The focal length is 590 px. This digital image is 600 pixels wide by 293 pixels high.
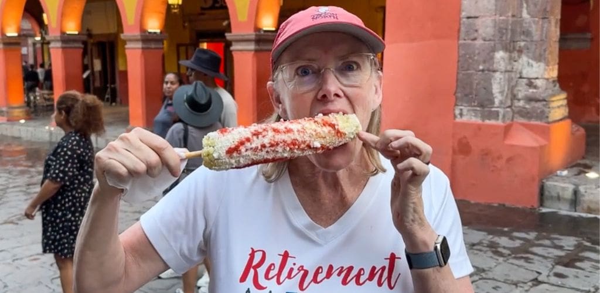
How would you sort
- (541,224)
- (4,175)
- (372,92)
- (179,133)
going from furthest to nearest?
(4,175) → (541,224) → (179,133) → (372,92)

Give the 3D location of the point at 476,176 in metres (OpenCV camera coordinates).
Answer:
(2.22, 0.38, 7.43)

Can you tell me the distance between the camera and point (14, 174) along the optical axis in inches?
387

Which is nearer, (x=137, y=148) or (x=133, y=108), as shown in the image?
(x=137, y=148)

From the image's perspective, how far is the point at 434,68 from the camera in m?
7.71

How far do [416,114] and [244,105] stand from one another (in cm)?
449

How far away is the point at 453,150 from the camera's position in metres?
7.63

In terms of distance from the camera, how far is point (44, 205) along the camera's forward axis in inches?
165

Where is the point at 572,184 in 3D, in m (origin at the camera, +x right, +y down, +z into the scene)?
(3.23, 0.45, 7.00)

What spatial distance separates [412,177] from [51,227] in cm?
328

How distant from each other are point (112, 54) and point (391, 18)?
634 inches

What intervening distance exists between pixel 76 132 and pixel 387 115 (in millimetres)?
4959

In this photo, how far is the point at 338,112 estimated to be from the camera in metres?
1.82

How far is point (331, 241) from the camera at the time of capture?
1745 millimetres

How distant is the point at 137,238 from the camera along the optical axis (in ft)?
6.02

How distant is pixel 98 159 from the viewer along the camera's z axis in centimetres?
152

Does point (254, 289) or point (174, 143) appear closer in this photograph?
point (254, 289)

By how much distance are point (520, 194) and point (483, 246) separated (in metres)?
1.68

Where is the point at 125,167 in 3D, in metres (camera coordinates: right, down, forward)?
(-0.44, 0.05, 1.49)

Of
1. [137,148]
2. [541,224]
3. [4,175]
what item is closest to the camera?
[137,148]

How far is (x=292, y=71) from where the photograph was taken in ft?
6.01

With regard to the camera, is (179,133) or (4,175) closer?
(179,133)

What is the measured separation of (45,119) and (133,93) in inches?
187
